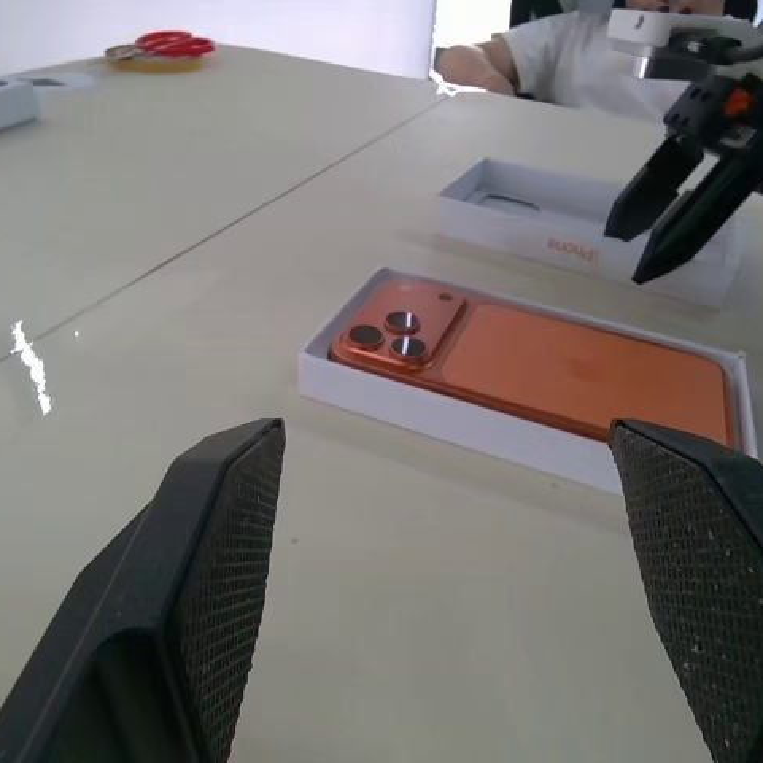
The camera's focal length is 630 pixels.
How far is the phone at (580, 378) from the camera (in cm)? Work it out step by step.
Physical size: about 16.1 cm
Edge pixels: (353, 315), (733, 421)
Size in pixels = sqrt((733 - 353)^2 + (421 - 315)^2) = 395 px
Distance = focal length * physical size / size in pixels = 630 * 16.1 / 395 = 25.7 cm
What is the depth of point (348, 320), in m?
0.288
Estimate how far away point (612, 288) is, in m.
0.366
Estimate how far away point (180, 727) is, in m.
0.063
